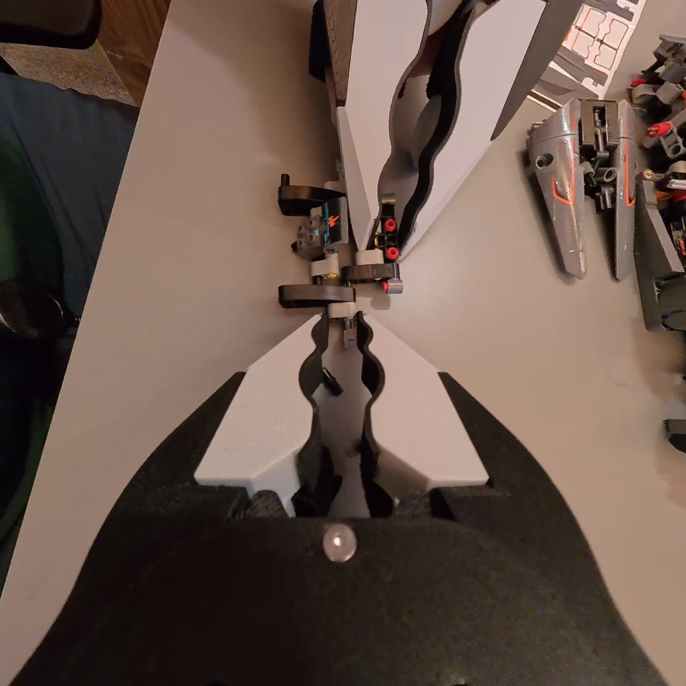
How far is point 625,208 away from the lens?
0.177 meters

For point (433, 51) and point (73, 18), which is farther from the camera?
point (73, 18)

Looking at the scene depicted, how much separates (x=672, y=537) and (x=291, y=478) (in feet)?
0.723

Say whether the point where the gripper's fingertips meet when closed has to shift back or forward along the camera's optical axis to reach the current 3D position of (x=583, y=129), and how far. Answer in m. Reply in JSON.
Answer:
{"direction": "forward", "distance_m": 0.020}

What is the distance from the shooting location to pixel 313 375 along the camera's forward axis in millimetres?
102

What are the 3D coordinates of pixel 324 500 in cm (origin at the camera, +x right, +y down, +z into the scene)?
(-0.9, 7.7, 14.2)

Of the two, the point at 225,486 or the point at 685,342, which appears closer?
the point at 225,486

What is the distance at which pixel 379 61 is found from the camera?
105 millimetres

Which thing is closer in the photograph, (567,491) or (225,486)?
(225,486)

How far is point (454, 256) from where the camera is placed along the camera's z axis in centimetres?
17.3

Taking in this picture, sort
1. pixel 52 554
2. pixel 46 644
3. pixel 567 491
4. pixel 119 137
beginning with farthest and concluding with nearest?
pixel 119 137, pixel 567 491, pixel 52 554, pixel 46 644

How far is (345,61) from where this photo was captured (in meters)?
0.105

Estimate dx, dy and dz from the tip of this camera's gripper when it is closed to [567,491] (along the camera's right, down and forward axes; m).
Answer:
(0.120, 0.094, 0.002)

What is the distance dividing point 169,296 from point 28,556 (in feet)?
0.422

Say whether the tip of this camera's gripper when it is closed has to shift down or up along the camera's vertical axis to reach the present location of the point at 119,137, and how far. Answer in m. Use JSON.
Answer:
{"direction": "up", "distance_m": 0.152}

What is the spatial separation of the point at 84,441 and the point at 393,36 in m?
0.212

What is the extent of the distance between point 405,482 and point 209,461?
4.6 cm

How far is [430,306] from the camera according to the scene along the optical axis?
0.166 metres

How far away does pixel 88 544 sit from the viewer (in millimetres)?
129

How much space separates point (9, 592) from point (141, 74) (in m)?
0.727

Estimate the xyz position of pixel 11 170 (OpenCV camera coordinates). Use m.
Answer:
(-0.214, -0.111, 0.186)

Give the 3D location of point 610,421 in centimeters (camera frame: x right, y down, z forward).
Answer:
(15.2, 4.5, 16.4)

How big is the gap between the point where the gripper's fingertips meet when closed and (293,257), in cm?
4.5

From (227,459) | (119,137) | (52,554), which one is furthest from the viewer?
(119,137)

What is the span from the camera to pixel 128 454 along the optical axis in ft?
0.449

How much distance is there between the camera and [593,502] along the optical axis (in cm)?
15.4

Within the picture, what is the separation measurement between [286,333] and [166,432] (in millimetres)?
76
